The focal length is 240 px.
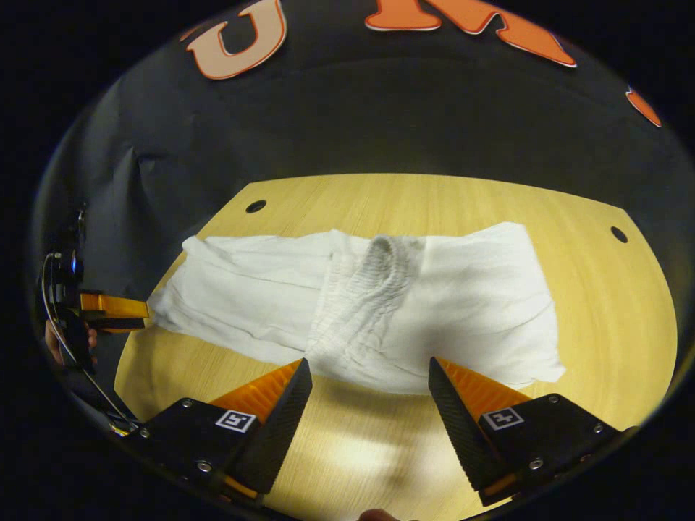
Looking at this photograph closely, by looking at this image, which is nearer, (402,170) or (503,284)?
(503,284)

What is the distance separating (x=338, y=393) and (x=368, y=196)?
0.443 metres

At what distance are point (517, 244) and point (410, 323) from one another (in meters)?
0.190

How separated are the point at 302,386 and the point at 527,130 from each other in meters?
0.582

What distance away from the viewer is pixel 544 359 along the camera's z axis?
15.3cm

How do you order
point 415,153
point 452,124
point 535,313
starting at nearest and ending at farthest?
point 535,313 < point 452,124 < point 415,153

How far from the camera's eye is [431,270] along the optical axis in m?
0.275

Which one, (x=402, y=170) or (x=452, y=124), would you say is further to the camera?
(x=402, y=170)

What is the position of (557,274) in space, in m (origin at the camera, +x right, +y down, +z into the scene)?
(0.335, 0.023, 0.258)

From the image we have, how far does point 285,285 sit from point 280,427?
9.99 inches

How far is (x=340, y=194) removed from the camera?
53.6cm

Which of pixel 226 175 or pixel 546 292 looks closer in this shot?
pixel 546 292

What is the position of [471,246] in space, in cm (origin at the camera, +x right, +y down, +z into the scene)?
(16.5, -2.2, 27.7)

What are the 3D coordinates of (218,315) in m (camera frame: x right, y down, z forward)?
(-0.202, 0.095, 0.312)

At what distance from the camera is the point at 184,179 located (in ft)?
1.847

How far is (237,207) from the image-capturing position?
61.0 centimetres

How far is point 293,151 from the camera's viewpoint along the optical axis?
544 millimetres

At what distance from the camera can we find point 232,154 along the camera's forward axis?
54.8 cm

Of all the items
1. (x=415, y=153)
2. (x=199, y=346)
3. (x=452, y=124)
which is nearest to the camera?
(x=199, y=346)

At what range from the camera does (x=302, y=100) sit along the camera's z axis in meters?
0.389

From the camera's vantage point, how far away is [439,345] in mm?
207

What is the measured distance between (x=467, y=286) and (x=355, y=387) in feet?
0.601

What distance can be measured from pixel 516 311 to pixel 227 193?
2.588 feet
